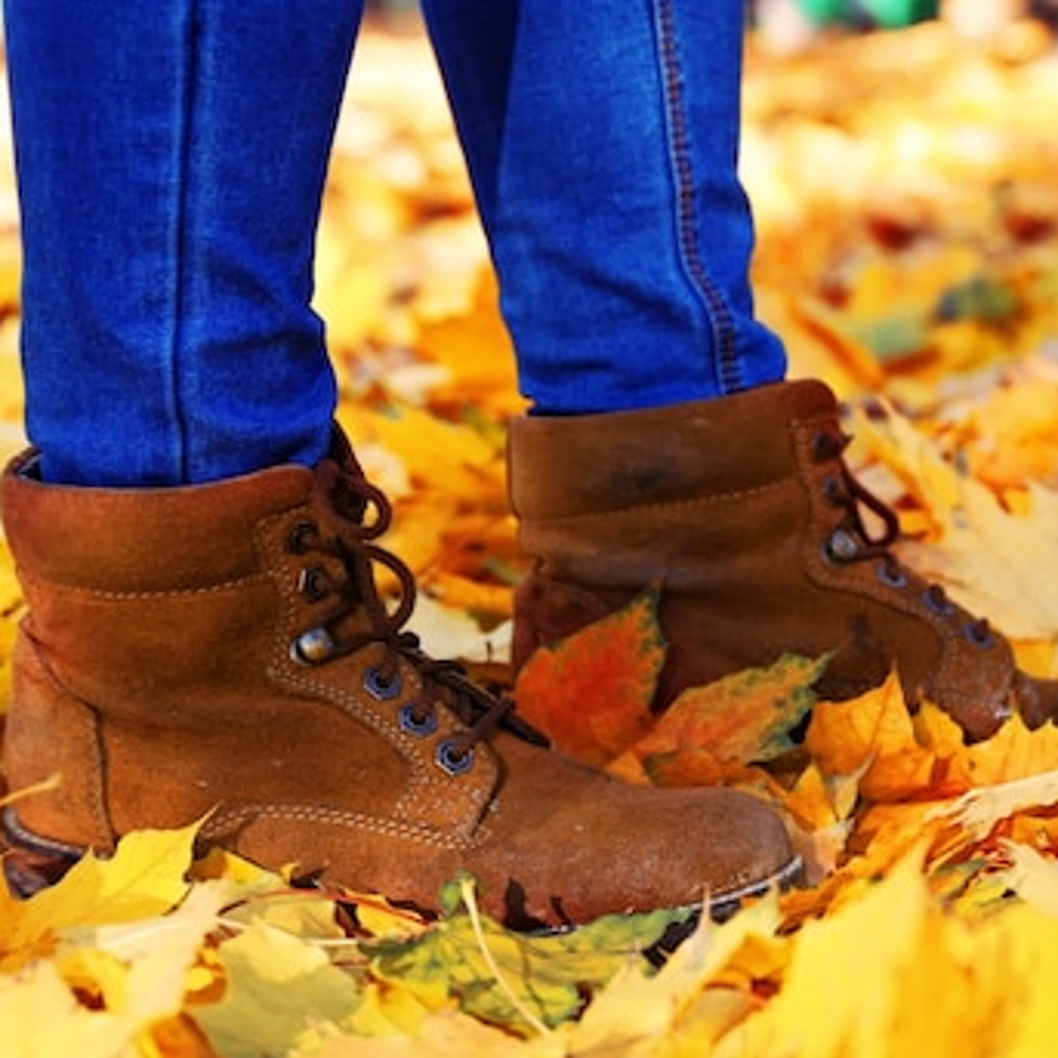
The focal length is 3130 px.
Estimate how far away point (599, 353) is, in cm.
119.5
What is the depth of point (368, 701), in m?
1.083
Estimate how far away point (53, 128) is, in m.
0.994
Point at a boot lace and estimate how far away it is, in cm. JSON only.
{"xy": [380, 618], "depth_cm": 110.0}
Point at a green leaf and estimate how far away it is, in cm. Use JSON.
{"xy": [513, 963], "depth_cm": 99.6}
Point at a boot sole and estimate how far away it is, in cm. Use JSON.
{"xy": [57, 859], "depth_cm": 109.5}
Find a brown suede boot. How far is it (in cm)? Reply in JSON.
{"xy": [316, 714], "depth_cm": 108.1}
